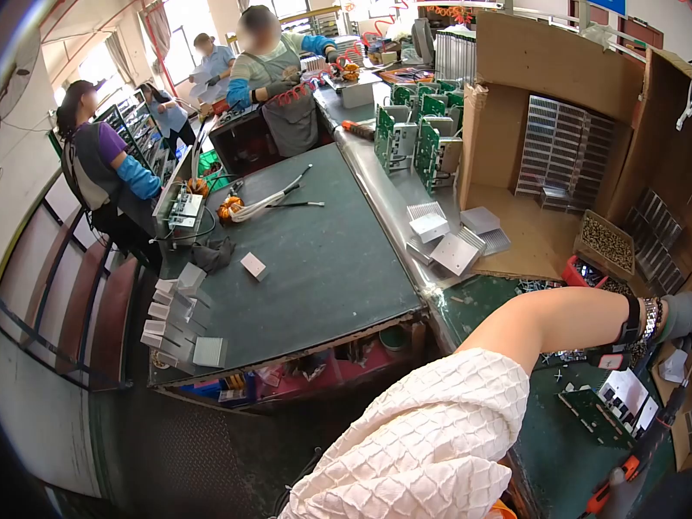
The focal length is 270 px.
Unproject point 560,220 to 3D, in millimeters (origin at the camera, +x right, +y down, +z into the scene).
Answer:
(584, -102, 548)

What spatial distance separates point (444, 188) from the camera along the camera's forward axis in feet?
2.436

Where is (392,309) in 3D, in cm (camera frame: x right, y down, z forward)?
(9.4, 10.4, 53.9)

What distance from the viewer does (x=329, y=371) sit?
0.858 meters

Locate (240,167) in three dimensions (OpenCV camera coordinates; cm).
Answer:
(-93.1, -78.4, 208.9)

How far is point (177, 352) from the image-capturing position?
0.503m

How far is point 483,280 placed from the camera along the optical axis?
1.694 feet

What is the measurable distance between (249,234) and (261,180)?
270 mm

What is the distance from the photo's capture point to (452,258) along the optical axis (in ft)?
1.704

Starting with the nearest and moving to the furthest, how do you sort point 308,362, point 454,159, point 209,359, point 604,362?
point 604,362 < point 209,359 < point 454,159 < point 308,362

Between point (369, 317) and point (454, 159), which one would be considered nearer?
point (369, 317)

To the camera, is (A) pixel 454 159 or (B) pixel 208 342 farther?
(A) pixel 454 159

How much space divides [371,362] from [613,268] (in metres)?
0.745

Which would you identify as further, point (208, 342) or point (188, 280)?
point (188, 280)

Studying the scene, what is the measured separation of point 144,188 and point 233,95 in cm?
64.2

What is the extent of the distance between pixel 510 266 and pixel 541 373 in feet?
0.819

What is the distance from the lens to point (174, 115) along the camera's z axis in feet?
6.717

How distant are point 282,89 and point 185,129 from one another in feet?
6.404

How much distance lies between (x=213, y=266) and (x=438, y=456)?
0.727m

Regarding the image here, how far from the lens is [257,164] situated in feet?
6.829

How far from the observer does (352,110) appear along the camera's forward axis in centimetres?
120.1

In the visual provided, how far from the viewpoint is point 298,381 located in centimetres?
86.0

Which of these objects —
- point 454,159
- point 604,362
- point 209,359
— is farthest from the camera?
point 454,159
